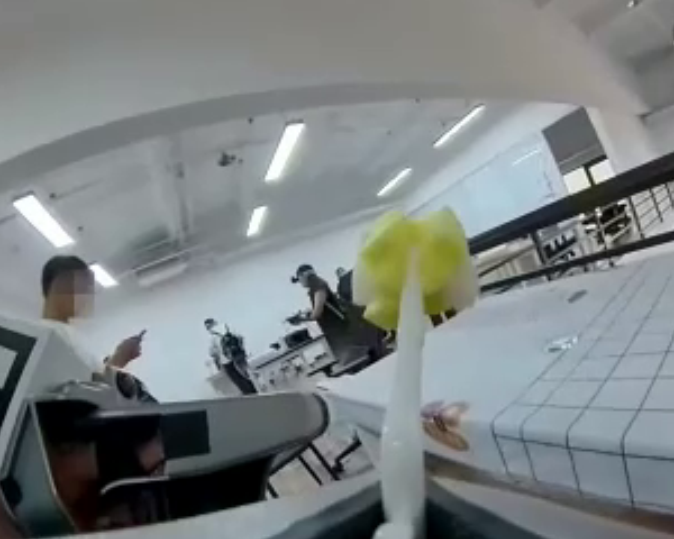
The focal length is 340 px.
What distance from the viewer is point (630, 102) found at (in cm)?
396.5

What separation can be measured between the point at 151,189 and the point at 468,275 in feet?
15.065

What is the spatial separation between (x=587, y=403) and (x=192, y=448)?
42.7cm

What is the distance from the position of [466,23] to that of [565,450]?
3.477m

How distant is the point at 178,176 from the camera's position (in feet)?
13.250

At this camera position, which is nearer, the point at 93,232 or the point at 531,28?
the point at 531,28

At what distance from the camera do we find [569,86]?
3.224 m

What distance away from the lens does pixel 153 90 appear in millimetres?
1529

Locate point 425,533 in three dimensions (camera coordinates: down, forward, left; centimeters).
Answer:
(7.1, 7.3, -2.2)

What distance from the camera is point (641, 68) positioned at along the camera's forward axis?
3.721 meters

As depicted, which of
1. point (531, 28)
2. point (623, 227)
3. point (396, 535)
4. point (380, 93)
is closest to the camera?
point (396, 535)

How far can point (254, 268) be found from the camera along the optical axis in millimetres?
5537

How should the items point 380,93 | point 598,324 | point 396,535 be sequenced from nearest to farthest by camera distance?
point 396,535, point 598,324, point 380,93

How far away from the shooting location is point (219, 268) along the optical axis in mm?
5410

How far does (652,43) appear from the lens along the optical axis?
3.201 metres

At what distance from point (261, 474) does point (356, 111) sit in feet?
14.694

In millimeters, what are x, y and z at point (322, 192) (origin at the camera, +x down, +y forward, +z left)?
(-1255, 5527, 249)

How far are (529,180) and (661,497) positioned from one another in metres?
5.793

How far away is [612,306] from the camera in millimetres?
564

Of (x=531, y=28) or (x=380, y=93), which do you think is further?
(x=531, y=28)

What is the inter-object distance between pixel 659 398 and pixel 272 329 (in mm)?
5258

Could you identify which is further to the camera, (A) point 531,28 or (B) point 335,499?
(A) point 531,28

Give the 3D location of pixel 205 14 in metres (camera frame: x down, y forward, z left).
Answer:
(-1.435, 1.698, 0.783)
